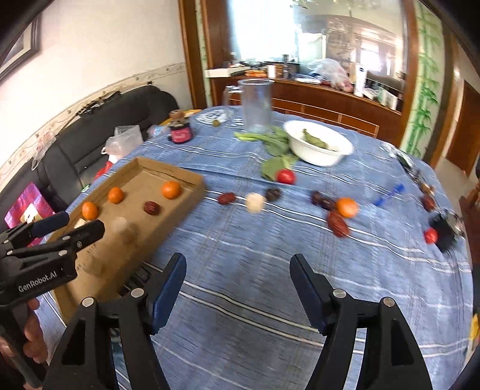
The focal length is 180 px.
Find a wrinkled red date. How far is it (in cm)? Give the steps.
Position in the image: (225, 198)
Edges: (218, 201), (235, 195)
Size in pixels = sqrt((235 - 218)**2 + (201 - 195)**2) = 18 px
Physical size ~ 2.9 cm
Depth = focal length * physical size / size in pixels = 180 * 2.9 / 18 = 29.0 cm
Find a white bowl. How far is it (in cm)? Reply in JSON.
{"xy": [314, 154], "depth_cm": 32.1}
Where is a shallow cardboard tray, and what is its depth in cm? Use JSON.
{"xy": [104, 265], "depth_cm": 21.5}
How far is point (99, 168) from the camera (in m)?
0.88
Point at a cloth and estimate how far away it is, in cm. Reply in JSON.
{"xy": [237, 329], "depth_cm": 16.4}
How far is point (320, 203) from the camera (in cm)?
26.7
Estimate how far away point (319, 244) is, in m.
0.23
